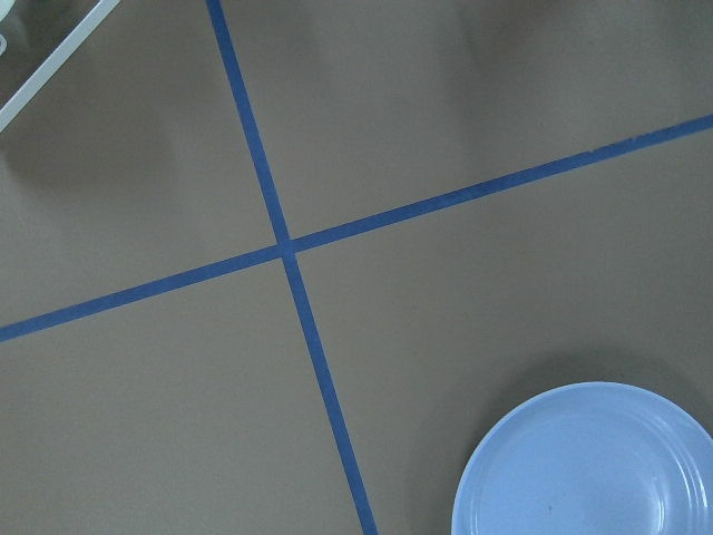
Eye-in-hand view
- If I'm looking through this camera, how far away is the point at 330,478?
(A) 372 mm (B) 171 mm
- A
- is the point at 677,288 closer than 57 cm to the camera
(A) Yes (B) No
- A
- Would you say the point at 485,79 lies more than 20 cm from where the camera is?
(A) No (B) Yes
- B
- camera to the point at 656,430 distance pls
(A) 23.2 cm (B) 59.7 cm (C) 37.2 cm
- C
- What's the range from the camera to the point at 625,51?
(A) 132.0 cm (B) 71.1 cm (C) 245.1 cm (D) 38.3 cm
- D
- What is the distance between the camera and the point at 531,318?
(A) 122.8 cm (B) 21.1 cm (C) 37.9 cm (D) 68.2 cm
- C
